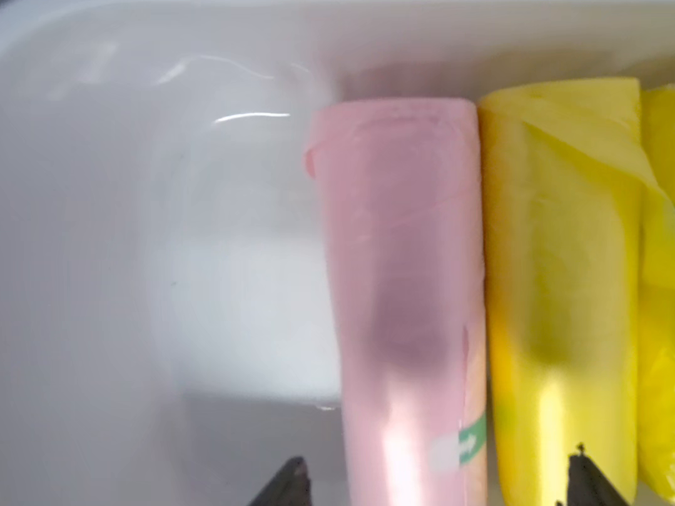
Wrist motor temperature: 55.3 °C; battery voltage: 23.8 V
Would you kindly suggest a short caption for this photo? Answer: Wrapped rolls in a container
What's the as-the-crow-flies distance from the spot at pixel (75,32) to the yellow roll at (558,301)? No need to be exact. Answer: 13 centimeters
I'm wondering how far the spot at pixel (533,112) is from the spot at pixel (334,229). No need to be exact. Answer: 6 centimeters
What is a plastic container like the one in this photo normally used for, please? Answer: Holding or storing things
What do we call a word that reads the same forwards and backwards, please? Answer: A palindrome
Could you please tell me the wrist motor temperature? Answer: The wrist motor temperature is 55.3 °C.
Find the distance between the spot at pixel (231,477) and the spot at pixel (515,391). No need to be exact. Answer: 11 centimeters
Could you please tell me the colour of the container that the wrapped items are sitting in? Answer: White
